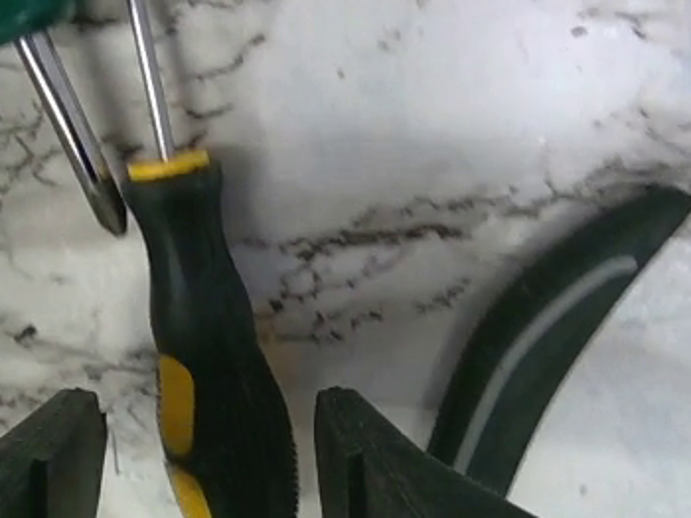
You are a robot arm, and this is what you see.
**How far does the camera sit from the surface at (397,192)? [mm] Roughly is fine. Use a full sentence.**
The picture puts the surface at (397,192) at a depth of 143 mm.

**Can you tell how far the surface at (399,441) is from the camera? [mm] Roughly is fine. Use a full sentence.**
The surface at (399,441) is at a depth of 110 mm.

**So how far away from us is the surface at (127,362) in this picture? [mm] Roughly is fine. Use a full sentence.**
In this image, the depth of the surface at (127,362) is roughly 161 mm.

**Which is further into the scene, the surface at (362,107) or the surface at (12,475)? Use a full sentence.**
Of the surface at (362,107) and the surface at (12,475), the more distant from the viewpoint is the surface at (362,107).

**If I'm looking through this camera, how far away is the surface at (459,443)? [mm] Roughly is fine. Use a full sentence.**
From the lens, the surface at (459,443) is about 149 mm away.

